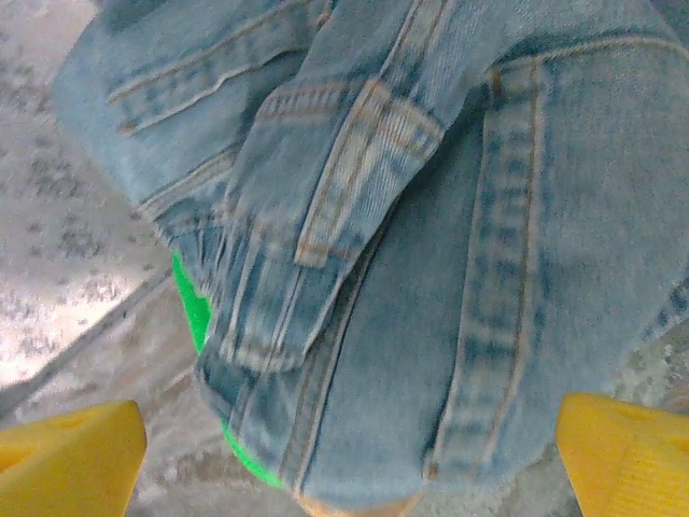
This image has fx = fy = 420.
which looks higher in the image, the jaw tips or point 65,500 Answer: The jaw tips.
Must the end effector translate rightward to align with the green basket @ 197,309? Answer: no
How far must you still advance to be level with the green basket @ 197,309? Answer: Approx. 22.1 centimeters.
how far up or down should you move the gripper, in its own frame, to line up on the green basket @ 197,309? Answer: 11.0 centimeters down.
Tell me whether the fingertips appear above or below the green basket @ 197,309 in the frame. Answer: Below.
